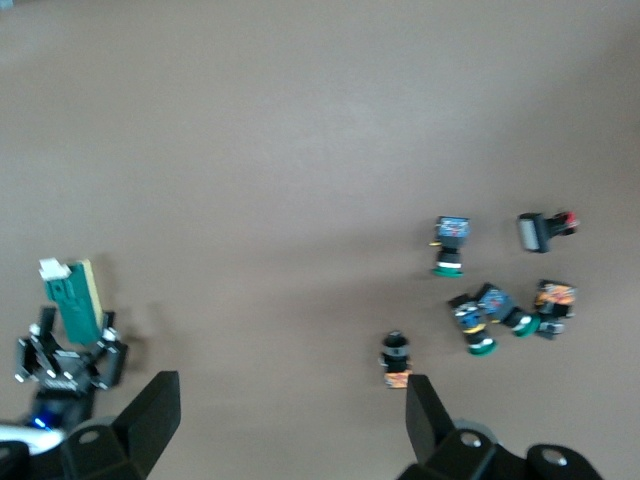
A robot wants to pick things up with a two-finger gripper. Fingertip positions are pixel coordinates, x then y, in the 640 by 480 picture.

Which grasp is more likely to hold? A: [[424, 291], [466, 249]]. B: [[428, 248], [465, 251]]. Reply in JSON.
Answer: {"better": "B", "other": "slips"}

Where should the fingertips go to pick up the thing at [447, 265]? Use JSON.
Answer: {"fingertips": [[424, 243], [470, 246]]}

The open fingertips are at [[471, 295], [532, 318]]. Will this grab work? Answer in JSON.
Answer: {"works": false, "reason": "too_narrow"}

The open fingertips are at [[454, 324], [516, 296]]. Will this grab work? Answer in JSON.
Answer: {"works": true}

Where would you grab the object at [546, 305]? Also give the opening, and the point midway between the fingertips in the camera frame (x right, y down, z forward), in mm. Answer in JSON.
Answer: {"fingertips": [[493, 277], [511, 336]], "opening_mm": 88, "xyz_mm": [243, 88, 520]}

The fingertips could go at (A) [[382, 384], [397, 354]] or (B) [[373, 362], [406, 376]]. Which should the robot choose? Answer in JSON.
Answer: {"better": "B", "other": "finger_hits_object"}

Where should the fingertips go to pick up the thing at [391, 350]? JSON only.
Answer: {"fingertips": [[375, 358], [415, 357]]}

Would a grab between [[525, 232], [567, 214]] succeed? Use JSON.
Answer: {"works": false, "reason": "too_narrow"}

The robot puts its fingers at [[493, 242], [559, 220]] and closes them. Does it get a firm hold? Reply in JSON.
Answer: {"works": false, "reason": "finger_hits_object"}

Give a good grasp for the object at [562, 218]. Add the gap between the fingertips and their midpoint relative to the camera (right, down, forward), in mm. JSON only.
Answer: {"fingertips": [[523, 203], [566, 244]], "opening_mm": 79, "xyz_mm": [289, -23, 498]}

